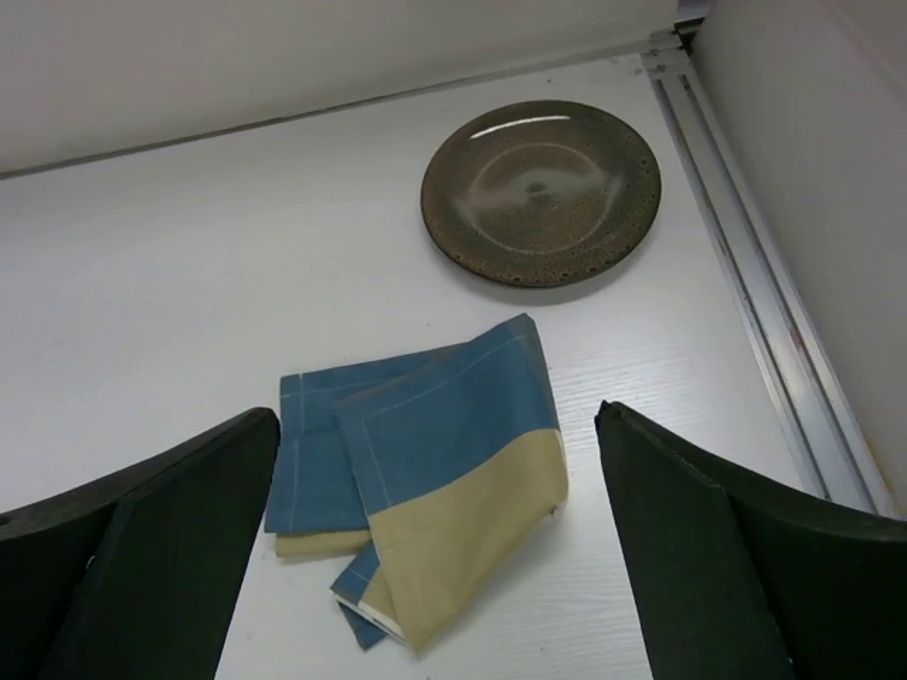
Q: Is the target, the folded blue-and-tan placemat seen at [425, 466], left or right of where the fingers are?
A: left
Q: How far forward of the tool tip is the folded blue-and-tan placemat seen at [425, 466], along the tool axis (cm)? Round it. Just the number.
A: 14
